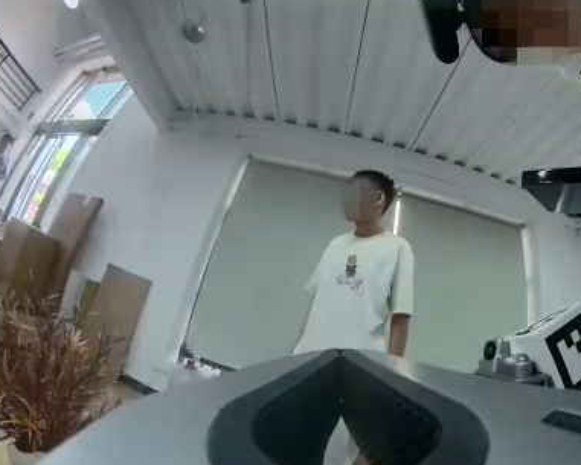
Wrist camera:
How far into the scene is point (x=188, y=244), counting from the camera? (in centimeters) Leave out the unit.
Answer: 212.5
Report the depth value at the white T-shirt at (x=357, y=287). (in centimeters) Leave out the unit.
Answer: 83.7
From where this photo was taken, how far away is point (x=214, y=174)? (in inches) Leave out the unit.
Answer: 93.8
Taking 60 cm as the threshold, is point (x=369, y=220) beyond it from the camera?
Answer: yep
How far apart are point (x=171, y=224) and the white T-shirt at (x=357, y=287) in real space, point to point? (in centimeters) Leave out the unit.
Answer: 198.7
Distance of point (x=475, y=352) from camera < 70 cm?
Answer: nope
